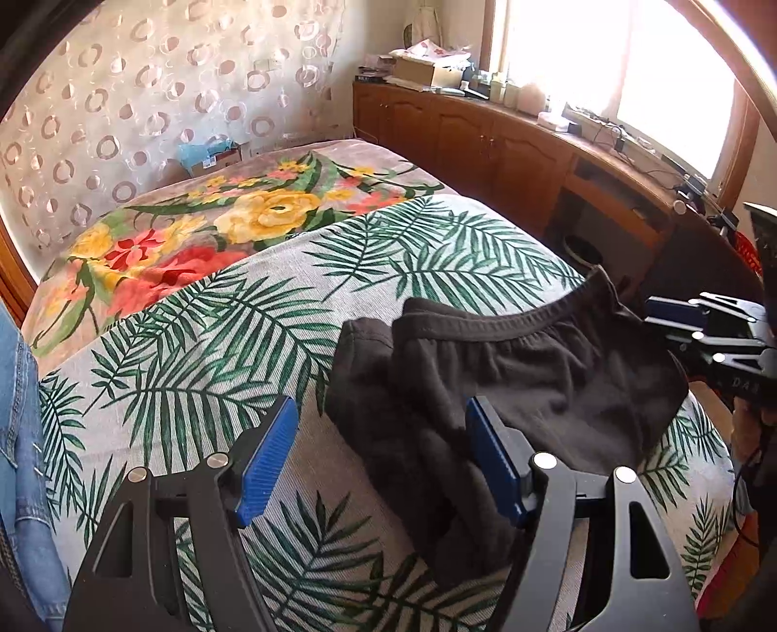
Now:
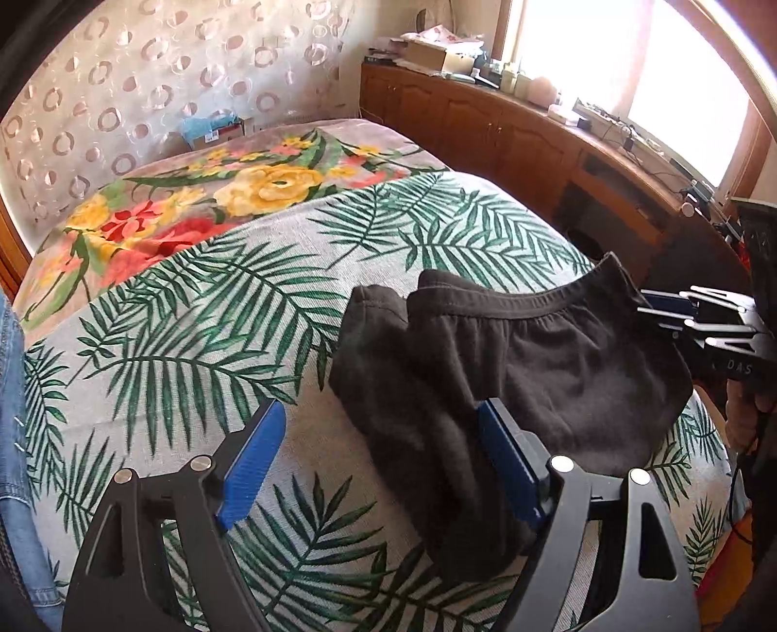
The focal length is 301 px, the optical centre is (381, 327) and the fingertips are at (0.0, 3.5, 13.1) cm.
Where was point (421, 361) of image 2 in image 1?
[407, 385]
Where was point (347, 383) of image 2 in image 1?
[342, 410]
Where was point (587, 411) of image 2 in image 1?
[574, 424]
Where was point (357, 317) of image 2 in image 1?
[347, 349]
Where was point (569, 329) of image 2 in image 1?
[554, 347]
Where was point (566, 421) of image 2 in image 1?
[549, 434]
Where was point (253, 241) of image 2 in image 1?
[252, 276]
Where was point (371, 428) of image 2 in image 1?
[366, 449]
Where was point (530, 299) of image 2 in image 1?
[513, 320]
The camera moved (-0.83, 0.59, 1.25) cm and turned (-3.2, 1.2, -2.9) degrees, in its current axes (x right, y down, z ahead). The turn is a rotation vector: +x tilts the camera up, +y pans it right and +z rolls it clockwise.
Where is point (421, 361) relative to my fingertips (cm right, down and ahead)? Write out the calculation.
Match in image 1: (407, 385)
Lens distortion: small
Corrected for the turn = (407, 385) rotated by (3.2, -1.2, 2.9) degrees = (398, 369)
Disparity in x = 398 - 421 = -23 px
Pixels from centre = 398 - 381 = 17 px
Depth = (focal length * move right - pixels from centre * move ahead) / disparity = (301 * (-0.83) - 17 * 1.25) / (-23) = (-249.83 - 21.25) / (-23) = -271.08 / (-23) = 11.8 cm
Right of the camera = (x - centre x) * depth / focal length = (421 - 381) * 11.8 / 301 = 1.6 cm
Down from the camera = (y - centre y) * depth / focal length = (361 - 327) * 11.8 / 301 = 1.3 cm
Offset = (right, down, depth) - fingertips = (1.6, 1.3, 11.8) - (0.0, 3.5, 13.1) = (1.6, -2.2, -1.3) cm
If I closed now, would that point be between the fingertips? no
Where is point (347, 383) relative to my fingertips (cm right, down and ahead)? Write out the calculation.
Match in image 1: (342, 410)
Lens distortion: small
Corrected for the turn = (342, 410) rotated by (3.2, -1.2, 2.9) degrees = (332, 390)
Disparity in x = 332 - 347 = -15 px
Pixels from centre = 332 - 381 = -49 px
Depth = (focal length * move right - pixels from centre * move ahead) / disparity = (301 * (-0.83) - (-49) * 1.25) / (-15) = (-249.83 - (-61.25)) / (-15) = -188.58 / (-15) = 12.6 cm
Right of the camera = (x - centre x) * depth / focal length = (347 - 381) * 12.6 / 301 = -1.4 cm
Down from the camera = (y - centre y) * depth / focal length = (383 - 327) * 12.6 / 301 = 2.3 cm
Offset = (right, down, depth) - fingertips = (-1.4, 2.3, 12.6) - (0.0, 3.5, 13.1) = (-1.4, -1.2, -0.5) cm
If I closed now, would that point be between the fingertips? maybe
